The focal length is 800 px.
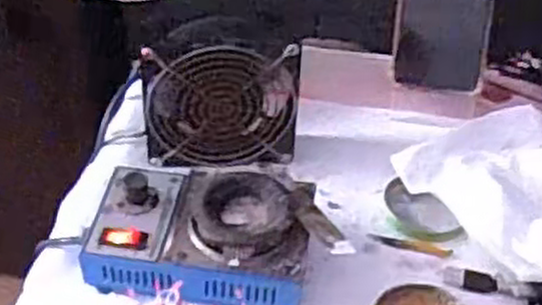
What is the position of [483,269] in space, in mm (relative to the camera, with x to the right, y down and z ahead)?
(149, 83, 569)

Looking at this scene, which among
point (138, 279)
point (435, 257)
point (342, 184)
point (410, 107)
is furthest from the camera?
point (410, 107)

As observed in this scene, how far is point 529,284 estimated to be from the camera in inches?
21.61

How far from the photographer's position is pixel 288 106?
0.634 meters

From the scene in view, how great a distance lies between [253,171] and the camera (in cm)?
57.5

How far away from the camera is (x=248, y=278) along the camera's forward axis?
1.726ft

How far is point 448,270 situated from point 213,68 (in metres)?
0.228

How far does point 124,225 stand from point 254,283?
0.100 m

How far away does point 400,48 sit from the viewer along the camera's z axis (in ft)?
2.309

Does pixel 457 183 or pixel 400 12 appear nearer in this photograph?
pixel 457 183

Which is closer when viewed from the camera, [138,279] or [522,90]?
[138,279]

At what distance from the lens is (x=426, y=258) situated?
58.3cm

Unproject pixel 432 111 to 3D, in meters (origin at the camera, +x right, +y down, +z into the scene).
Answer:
(0.140, -0.035, 0.705)

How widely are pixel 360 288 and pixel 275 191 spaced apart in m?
0.095

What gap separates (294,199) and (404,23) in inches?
9.11

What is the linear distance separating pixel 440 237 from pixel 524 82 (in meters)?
0.220

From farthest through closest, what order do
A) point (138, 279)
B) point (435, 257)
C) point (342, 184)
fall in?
point (342, 184), point (435, 257), point (138, 279)

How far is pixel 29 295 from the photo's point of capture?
54.8cm

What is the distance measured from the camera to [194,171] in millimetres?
583

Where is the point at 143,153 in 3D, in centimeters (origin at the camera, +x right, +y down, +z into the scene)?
(-10.4, 0.1, 65.2)

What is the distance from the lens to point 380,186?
636mm

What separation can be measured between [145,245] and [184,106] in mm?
129

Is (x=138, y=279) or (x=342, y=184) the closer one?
(x=138, y=279)
